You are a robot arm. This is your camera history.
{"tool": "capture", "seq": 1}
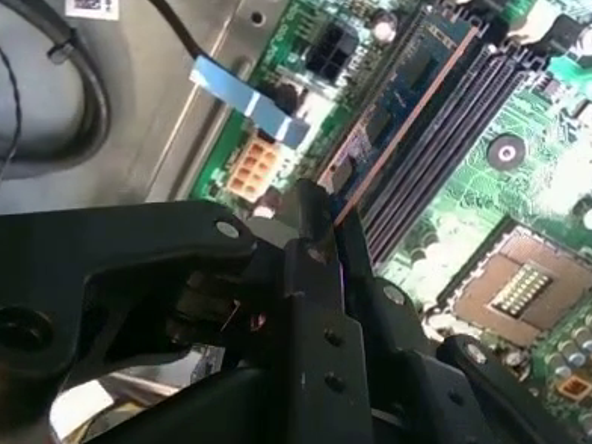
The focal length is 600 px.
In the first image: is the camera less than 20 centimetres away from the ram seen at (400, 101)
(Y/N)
Y
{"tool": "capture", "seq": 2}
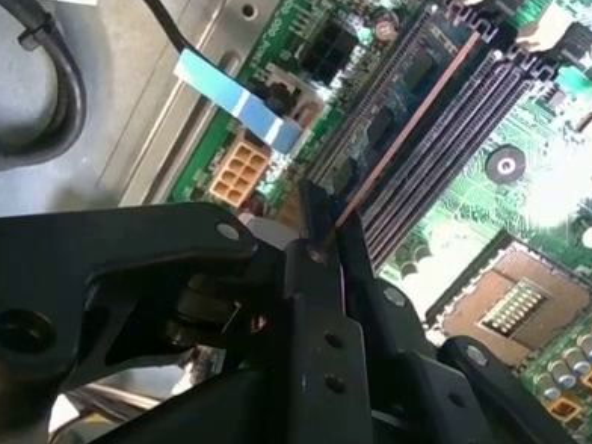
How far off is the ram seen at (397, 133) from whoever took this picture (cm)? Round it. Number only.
17
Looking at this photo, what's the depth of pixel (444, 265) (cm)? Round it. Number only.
19
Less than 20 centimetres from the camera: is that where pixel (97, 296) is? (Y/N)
Y
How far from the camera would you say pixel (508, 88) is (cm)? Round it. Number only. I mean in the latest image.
16
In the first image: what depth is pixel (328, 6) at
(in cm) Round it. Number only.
16
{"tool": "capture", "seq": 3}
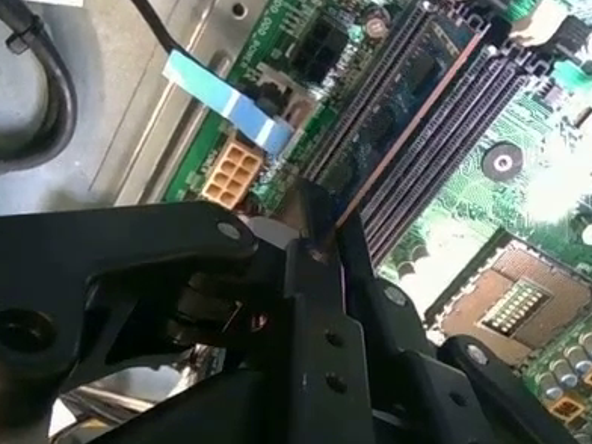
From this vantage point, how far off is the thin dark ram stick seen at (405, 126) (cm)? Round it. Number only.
16
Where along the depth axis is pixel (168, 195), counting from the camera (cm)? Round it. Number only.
18
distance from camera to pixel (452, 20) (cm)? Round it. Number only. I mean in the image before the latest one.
15
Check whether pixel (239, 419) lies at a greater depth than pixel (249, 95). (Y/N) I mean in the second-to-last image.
N
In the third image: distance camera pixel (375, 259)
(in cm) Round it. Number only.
18
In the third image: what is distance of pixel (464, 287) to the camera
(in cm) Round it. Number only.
19
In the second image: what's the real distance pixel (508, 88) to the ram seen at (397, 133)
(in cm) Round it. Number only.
3
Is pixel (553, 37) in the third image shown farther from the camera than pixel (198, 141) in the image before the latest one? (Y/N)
N
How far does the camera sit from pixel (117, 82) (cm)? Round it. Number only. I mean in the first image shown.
19
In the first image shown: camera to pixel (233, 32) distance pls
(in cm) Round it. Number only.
18
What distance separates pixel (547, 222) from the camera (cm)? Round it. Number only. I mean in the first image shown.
20
